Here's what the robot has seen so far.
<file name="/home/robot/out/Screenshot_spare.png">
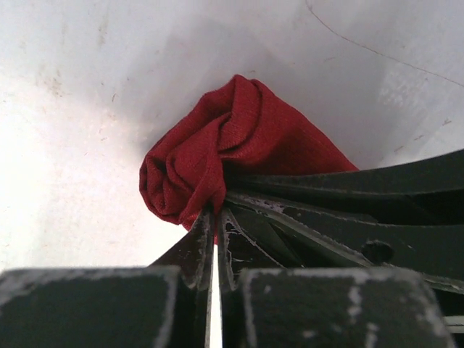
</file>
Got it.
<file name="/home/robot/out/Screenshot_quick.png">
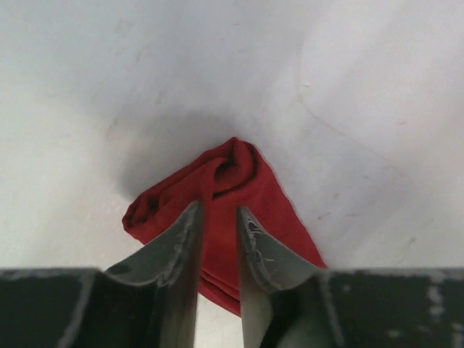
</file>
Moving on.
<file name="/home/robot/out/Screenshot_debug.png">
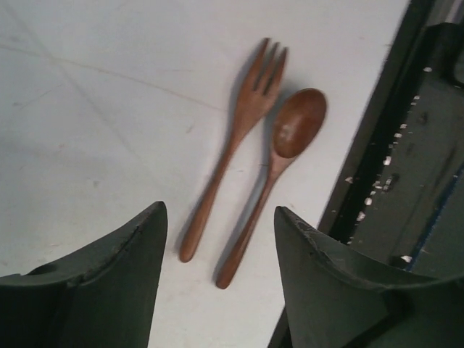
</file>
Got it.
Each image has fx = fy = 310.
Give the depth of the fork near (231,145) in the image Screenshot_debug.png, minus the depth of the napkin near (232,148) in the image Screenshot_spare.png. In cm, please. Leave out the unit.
8.0

